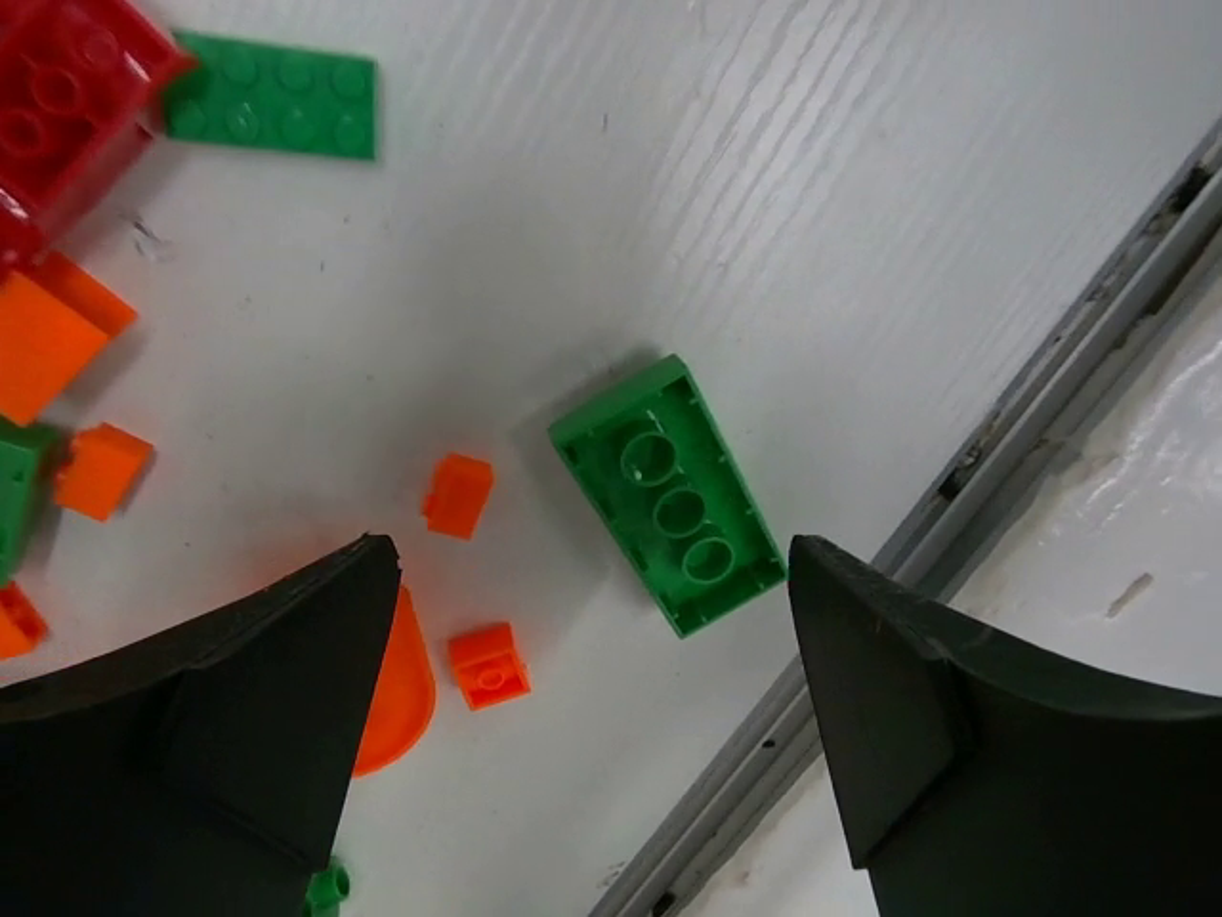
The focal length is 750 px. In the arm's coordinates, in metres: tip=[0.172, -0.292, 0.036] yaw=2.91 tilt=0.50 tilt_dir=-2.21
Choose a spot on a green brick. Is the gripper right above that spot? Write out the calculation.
Green brick: at (642, 447)
Spot straight below the gripper: (567, 493)
Offset right in the image ≈ 0.016 m
Offset up in the image ≈ 0.014 m
Image right, in the arm's axes = (cos(yaw), sin(yaw)) = (cos(2.91), sin(2.91)) = (-0.973, 0.230)
Image up, in the arm's axes = (-sin(yaw), cos(yaw)) = (-0.230, -0.973)
Move = offset right * image right + offset up * image up = 0.016 * (-0.973, 0.230) + 0.014 * (-0.230, -0.973) = (-0.019, -0.010) m
New position = tip + move = (0.172, -0.292) + (-0.019, -0.010) = (0.153, -0.302) m
Length of the move = sqrt((-0.019)^2 + (-0.010)^2) = 0.021 m
Lined up (within 0.02 m)? 0.021 >= 0.02, so no
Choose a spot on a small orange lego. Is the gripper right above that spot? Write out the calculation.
Small orange lego: at (485, 663)
Spot straight below the gripper: (567, 493)
Offset right in the image ≈ -0.022 m
Offset up in the image ≈ -0.041 m
Image right, in the arm's axes = (cos(yaw), sin(yaw)) = (cos(2.91), sin(2.91)) = (-0.973, 0.230)
Image up, in the arm's axes = (-sin(yaw), cos(yaw)) = (-0.230, -0.973)
Move = offset right * image right + offset up * image up = -0.022 * (-0.973, 0.230) + (-0.041) * (-0.230, -0.973) = (0.031, 0.035) m
New position = tip + move = (0.172, -0.292) + (0.031, 0.035) = (0.203, -0.257) m
Length of the move = sqrt(0.031^2 + 0.035^2) = 0.047 m
Lined up (within 0.02 m)? 0.047 >= 0.02, so no
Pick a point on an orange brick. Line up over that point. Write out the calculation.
Orange brick: at (23, 629)
Spot straight below the gripper: (567, 493)
Offset right in the image ≈ -0.113 m
Offset up in the image ≈ -0.015 m
Image right, in the arm's axes = (cos(yaw), sin(yaw)) = (cos(2.91), sin(2.91)) = (-0.973, 0.230)
Image up, in the arm's axes = (-sin(yaw), cos(yaw)) = (-0.230, -0.973)
Move = offset right * image right + offset up * image up = -0.113 * (-0.973, 0.230) + (-0.015) * (-0.230, -0.973) = (0.113, -0.011) m
New position = tip + move = (0.172, -0.292) + (0.113, -0.011) = (0.285, -0.303) m
Length of the move = sqrt(0.113^2 + (-0.011)^2) = 0.114 m
Lined up before moving (within 0.02 m)? 0.114 >= 0.02, so no
